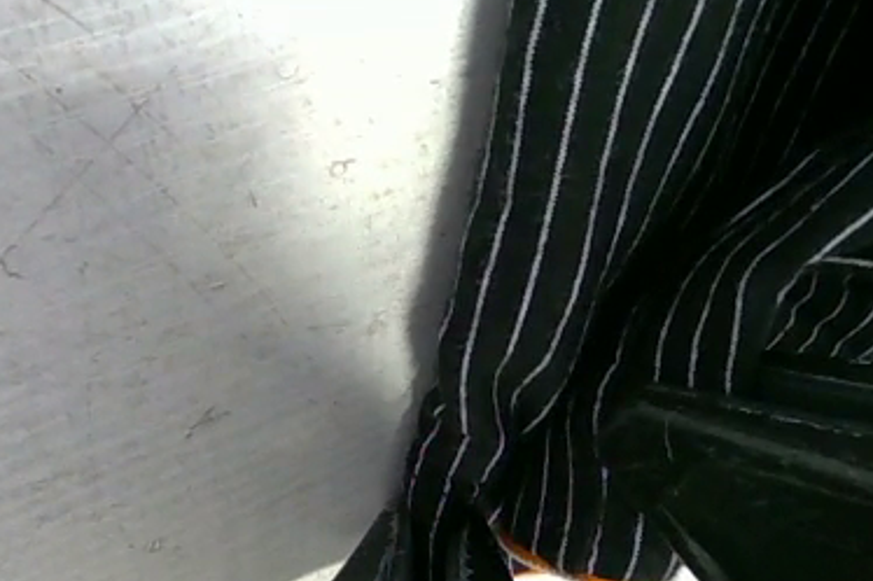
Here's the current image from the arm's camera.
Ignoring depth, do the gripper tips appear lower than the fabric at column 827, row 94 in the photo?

Yes

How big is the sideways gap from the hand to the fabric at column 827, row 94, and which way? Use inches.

Right: 2.0 inches

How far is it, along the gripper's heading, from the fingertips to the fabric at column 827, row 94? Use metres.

~0.024 metres

